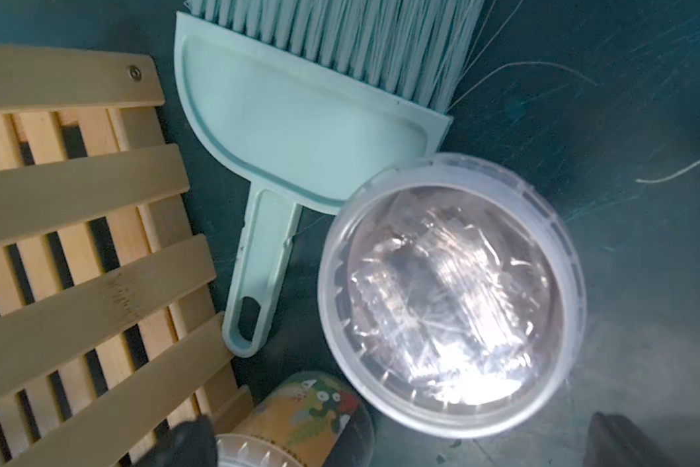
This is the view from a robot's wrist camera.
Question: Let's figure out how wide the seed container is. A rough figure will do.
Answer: Approximately 68 mm.

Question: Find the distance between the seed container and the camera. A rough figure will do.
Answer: 114 mm, roughly.

